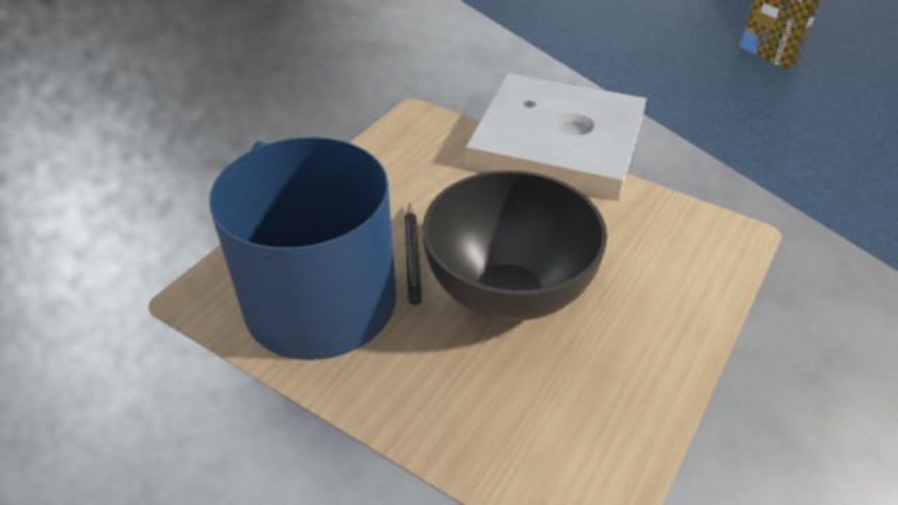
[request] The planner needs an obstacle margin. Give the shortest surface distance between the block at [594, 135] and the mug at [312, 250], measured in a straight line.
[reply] around 12 centimetres
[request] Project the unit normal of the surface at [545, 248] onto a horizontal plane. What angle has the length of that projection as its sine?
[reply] around 44°
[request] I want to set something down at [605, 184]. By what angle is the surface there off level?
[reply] around 89°
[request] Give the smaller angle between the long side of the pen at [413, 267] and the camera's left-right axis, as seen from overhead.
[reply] around 86°
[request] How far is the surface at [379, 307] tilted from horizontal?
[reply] around 90°
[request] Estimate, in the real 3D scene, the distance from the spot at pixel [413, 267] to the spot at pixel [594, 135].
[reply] around 19 centimetres
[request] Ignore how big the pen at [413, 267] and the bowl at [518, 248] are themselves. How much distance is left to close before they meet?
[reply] around 2 centimetres
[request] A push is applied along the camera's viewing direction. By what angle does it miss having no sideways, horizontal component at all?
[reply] around 46°
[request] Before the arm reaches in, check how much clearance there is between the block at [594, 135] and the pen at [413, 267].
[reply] around 6 centimetres
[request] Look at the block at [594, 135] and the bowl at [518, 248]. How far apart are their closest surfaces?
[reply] around 6 centimetres
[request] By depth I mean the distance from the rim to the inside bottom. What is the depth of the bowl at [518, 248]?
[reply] around 5 centimetres
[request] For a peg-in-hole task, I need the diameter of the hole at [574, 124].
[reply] around 3 centimetres
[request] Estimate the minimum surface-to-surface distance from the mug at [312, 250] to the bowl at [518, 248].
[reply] around 2 centimetres
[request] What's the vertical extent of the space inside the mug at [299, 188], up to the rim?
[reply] around 9 centimetres
